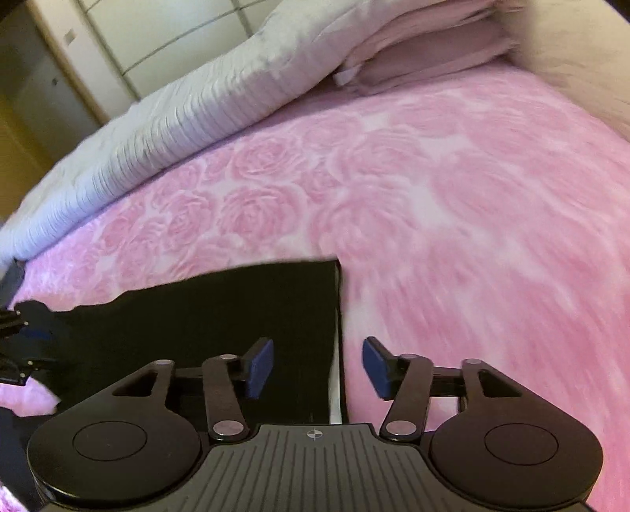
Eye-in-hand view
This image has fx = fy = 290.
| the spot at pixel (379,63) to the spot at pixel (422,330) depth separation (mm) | 217 |
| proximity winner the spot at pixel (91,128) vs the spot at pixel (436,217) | spot at pixel (436,217) |
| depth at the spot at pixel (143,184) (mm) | 582 |
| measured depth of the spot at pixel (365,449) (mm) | 52 |
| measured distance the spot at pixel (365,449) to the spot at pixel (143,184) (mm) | 695 |
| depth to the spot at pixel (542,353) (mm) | 193 |
